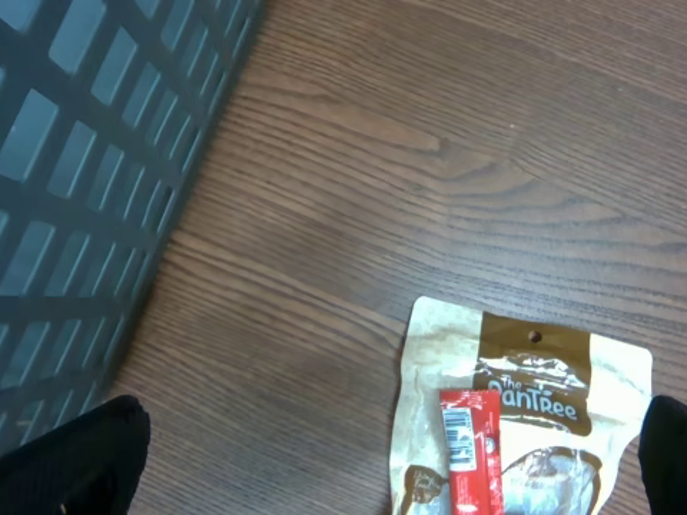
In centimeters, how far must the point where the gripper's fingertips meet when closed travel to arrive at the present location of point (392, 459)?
20.5

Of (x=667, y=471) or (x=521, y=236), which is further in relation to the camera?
(x=521, y=236)

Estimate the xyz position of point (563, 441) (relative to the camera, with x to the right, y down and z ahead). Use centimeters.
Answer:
(12.5, 10.5, 25.2)

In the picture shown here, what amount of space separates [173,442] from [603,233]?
0.996ft

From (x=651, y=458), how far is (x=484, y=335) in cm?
20.3

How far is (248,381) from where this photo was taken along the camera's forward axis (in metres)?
0.295

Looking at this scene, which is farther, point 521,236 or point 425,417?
point 521,236

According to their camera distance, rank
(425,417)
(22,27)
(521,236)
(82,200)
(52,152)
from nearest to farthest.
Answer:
1. (22,27)
2. (52,152)
3. (82,200)
4. (425,417)
5. (521,236)

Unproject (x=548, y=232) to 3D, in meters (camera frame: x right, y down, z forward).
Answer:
(0.135, -0.017, 0.294)

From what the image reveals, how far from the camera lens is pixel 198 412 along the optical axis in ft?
0.966

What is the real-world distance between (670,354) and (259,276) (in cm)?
26.9

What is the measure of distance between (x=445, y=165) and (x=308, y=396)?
17.3 cm

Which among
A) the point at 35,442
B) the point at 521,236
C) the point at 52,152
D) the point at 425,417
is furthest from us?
the point at 521,236

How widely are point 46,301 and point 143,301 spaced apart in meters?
0.109

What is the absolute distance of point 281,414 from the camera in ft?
0.955

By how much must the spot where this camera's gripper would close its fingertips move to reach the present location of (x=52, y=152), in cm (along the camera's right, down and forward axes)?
(-10.5, -6.9, 6.9)

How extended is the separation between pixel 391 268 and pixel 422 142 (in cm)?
8.7

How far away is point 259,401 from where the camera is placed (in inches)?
11.52

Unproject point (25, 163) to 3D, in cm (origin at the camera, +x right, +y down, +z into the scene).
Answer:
(-9.9, -2.9, 15.4)

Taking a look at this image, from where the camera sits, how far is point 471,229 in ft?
0.975

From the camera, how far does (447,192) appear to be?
0.301 m

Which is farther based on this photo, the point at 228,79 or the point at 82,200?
the point at 228,79

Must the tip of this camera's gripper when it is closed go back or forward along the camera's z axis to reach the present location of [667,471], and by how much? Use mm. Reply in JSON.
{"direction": "back", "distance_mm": 20}

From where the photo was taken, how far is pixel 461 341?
279 millimetres

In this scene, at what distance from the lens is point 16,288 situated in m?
0.171

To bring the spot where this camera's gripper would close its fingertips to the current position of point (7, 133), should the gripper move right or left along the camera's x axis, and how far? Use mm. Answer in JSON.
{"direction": "left", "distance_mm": 105}

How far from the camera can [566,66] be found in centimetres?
30.7
